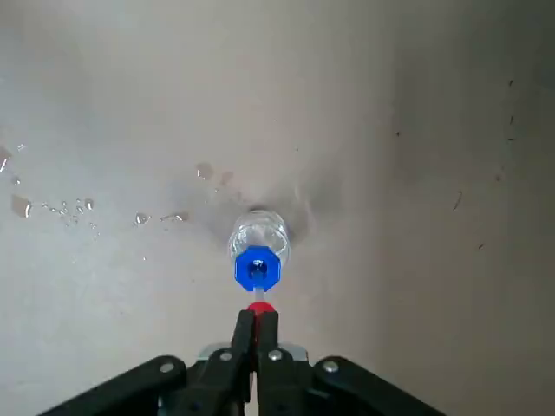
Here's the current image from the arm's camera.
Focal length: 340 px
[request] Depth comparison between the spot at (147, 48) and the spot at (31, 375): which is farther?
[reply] the spot at (31, 375)
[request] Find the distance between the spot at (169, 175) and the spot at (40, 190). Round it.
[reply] 13 cm
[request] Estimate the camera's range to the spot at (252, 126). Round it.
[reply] 33 cm
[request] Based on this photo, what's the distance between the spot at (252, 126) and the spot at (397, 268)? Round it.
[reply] 22 cm
